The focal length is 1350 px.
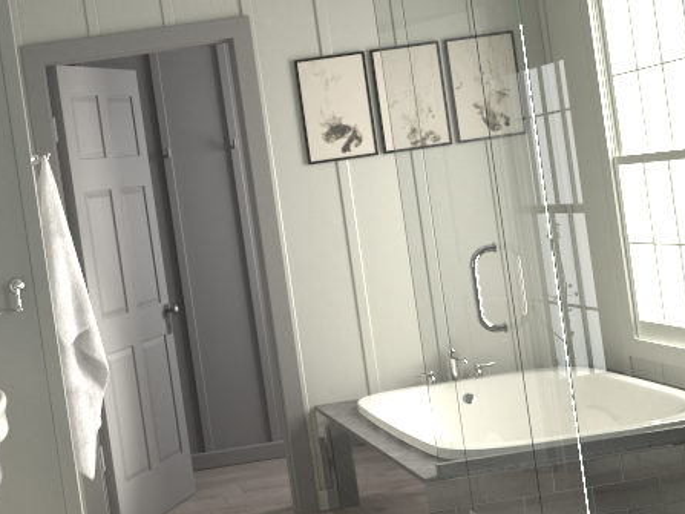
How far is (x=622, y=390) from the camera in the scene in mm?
3244

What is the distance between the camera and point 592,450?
3232 millimetres

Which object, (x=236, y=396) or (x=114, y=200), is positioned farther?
(x=236, y=396)

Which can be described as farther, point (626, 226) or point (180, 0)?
point (180, 0)

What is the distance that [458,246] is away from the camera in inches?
152

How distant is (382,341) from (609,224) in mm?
2936

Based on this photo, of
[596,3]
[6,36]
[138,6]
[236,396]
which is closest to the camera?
[596,3]

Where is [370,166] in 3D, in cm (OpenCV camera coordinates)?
(12, -40, 606)

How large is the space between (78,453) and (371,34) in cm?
232

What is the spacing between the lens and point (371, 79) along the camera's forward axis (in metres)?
6.05

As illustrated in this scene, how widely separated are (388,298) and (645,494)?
9.51 feet

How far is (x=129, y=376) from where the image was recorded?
6.13 meters

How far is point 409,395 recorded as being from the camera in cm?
592

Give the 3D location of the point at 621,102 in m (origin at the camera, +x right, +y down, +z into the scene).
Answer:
(0.62, -0.35, 3.23)

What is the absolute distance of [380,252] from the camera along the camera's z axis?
6.08 metres

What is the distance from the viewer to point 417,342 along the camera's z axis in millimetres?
6132

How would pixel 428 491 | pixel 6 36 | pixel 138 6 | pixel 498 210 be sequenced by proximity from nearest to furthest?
pixel 498 210 < pixel 428 491 < pixel 6 36 < pixel 138 6

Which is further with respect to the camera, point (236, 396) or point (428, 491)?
point (236, 396)

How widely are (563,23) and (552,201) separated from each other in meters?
0.40

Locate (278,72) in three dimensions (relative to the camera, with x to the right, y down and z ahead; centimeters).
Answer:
(-28, -81, 596)

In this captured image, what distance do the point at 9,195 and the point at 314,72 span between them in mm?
1748

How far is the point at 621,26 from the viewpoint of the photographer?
10.6 ft

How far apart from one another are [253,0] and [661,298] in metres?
3.13
